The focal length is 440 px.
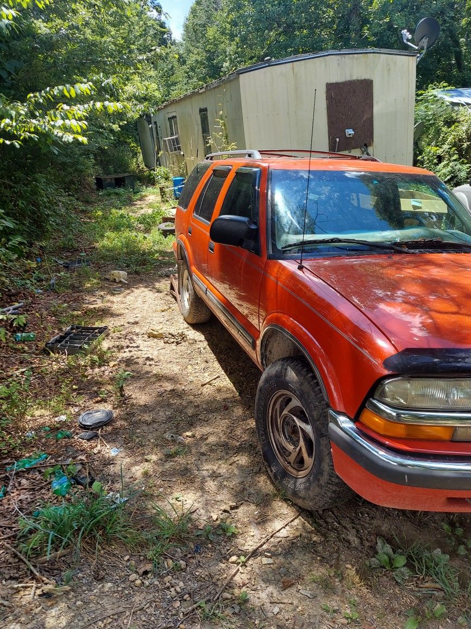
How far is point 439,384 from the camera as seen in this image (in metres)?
1.82

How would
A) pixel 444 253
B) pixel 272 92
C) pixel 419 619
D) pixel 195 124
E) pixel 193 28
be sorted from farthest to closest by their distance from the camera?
1. pixel 193 28
2. pixel 195 124
3. pixel 272 92
4. pixel 444 253
5. pixel 419 619

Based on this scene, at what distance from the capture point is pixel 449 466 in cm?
179

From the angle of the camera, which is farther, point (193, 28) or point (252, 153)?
point (193, 28)

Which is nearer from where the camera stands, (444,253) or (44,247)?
(444,253)

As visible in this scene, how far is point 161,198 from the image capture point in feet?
51.9

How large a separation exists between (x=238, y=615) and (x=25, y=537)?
123cm

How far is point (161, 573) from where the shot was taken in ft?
7.37

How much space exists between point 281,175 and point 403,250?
1045mm

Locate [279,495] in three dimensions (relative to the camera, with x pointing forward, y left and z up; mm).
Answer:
(2756, -274, -1128)

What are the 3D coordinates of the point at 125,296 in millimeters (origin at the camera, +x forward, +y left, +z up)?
(6781, 1681, 279)

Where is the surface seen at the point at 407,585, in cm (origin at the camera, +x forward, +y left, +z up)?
(213, -83, -131)

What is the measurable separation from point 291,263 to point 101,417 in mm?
2062

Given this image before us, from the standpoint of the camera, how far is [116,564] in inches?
90.4

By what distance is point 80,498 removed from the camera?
2721mm

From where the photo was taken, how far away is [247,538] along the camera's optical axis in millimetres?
2471

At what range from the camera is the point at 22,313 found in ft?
18.5

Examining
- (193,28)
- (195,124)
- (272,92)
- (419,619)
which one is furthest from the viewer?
(193,28)

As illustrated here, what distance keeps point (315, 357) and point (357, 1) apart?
1021 inches

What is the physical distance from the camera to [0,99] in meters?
5.38

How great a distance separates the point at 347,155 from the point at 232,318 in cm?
221

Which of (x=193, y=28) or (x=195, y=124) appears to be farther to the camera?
(x=193, y=28)

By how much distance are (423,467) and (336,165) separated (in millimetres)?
2430
